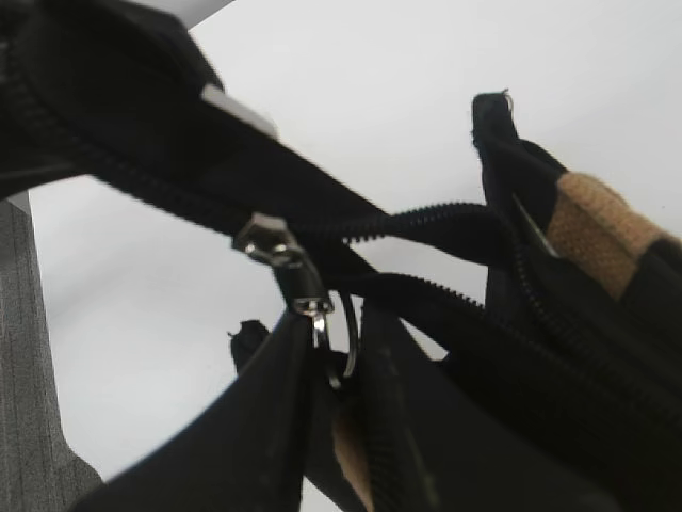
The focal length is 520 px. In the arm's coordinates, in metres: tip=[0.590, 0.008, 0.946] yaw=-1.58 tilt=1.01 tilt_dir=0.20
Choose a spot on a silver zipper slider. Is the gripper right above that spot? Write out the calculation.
Silver zipper slider: at (265, 241)
Where the gripper would land: (445, 460)
Offset right in the picture ≈ -0.005 m
Offset up in the picture ≈ 0.011 m
Picture right, in the arm's axes = (cos(yaw), sin(yaw)) = (cos(-1.58), sin(-1.58)) = (-0.009, -1.000)
Picture up, in the arm's axes = (-sin(yaw), cos(yaw)) = (1.000, -0.009)
Move = offset right * picture right + offset up * picture up = -0.005 * (-0.009, -1.000) + 0.011 * (1.000, -0.009) = (0.011, 0.005) m
New position = tip + move = (0.590, 0.008) + (0.011, 0.005) = (0.601, 0.013) m
Length of the move = sqrt(0.011^2 + 0.005^2) = 0.012 m
Lined up (within 0.02 m)? 0.012 < 0.02, so yes
